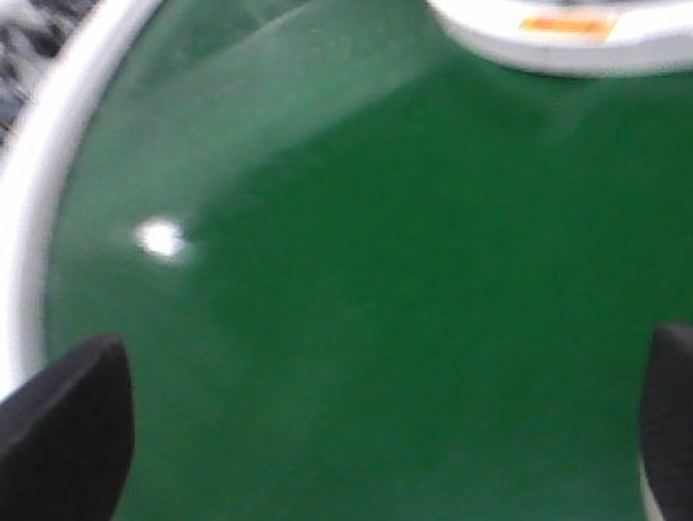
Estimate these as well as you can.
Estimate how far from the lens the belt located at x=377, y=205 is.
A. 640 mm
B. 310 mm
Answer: A
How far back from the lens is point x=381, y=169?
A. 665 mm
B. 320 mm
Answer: A
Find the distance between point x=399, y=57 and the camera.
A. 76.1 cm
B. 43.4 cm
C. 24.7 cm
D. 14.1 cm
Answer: A
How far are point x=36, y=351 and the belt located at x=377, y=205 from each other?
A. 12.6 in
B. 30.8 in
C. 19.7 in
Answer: A
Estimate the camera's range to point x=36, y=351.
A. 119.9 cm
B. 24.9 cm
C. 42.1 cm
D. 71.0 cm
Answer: D
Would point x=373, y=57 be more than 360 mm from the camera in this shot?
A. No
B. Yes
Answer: B
